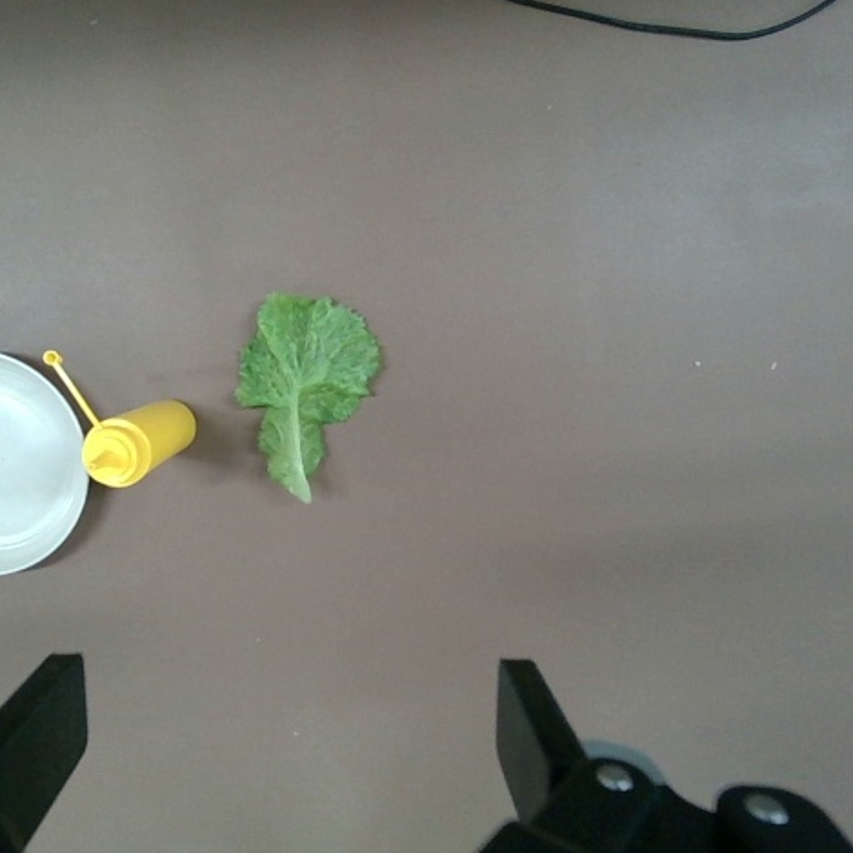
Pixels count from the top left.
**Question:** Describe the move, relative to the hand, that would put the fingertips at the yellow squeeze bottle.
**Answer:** Move the gripper 12.4 cm left, 0.7 cm up and 31.4 cm forward.

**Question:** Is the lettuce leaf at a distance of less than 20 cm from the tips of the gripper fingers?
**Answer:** Nope.

